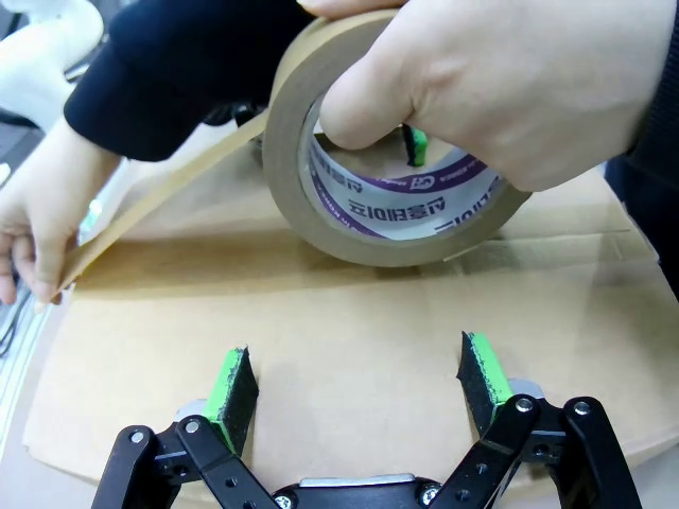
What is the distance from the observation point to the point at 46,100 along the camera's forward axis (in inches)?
16.03

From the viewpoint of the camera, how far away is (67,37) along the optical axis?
403 mm

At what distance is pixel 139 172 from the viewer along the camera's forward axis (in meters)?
0.469
